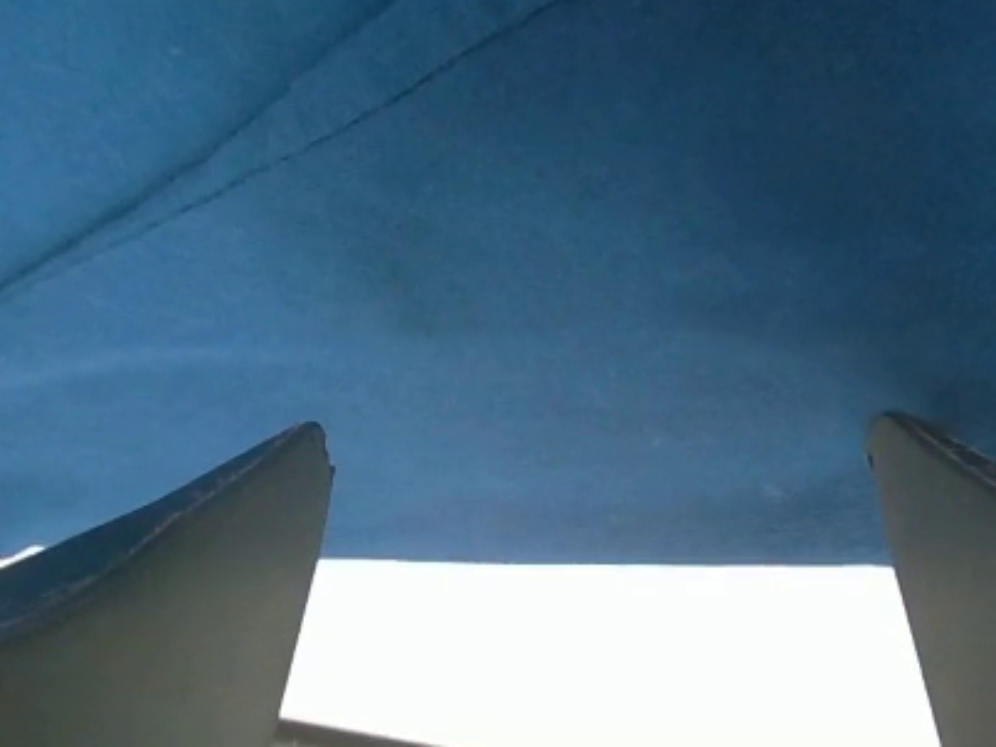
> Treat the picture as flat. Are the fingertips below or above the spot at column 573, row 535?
above
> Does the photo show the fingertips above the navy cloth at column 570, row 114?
no
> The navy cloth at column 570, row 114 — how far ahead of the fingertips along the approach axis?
2.4 centimetres
